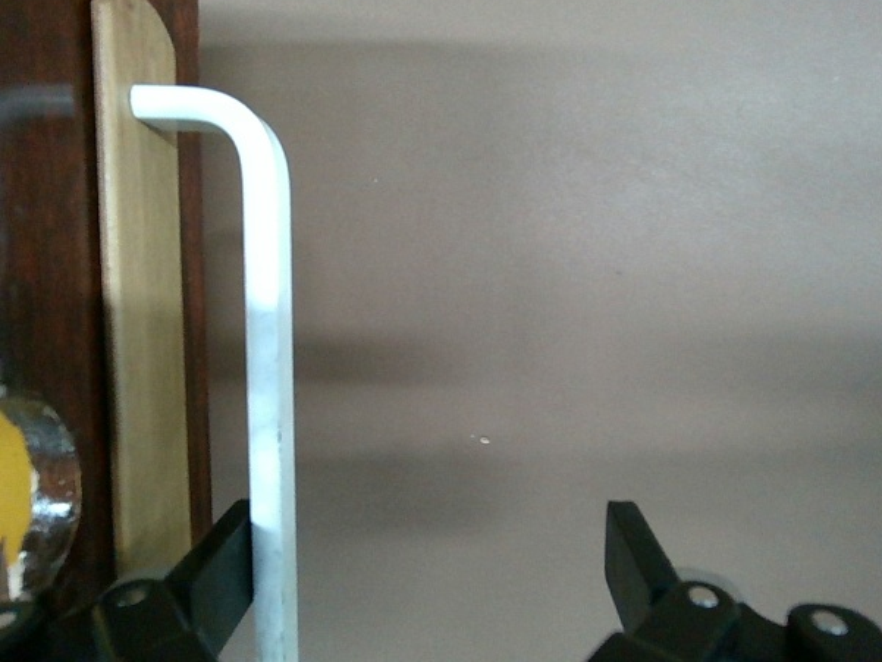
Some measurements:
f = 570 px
up-down alignment to the white handle, tool frame	11.3 centimetres up
the white handle lateral side vs the fingertips	Left
lens-to-white handle distance	13.1 centimetres
